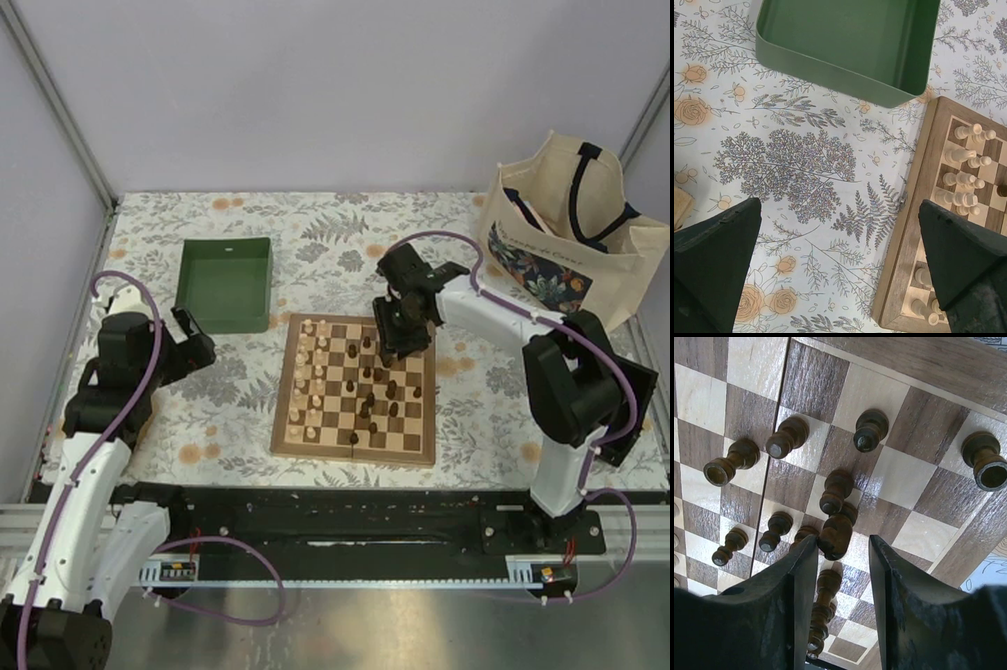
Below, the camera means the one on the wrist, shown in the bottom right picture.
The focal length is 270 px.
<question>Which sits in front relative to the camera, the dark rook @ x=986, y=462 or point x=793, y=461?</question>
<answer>the dark rook @ x=986, y=462</answer>
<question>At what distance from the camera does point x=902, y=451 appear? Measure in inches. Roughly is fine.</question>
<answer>5 in</answer>
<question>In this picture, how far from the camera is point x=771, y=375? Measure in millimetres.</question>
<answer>133 mm</answer>
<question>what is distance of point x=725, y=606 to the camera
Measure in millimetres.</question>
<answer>43 mm</answer>
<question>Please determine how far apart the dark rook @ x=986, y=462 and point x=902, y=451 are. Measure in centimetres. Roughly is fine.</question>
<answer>4 cm</answer>
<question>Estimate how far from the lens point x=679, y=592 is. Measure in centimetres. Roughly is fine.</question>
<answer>3 cm</answer>
